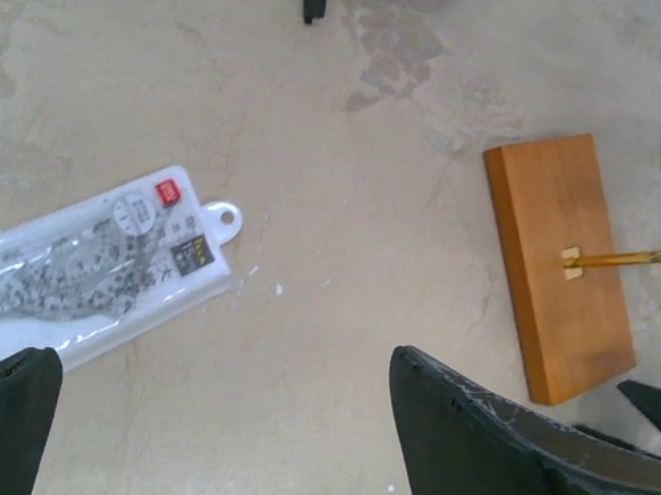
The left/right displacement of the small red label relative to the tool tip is forty-two millimetres left.
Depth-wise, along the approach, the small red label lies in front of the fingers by one hundred seventy-seven millimetres.
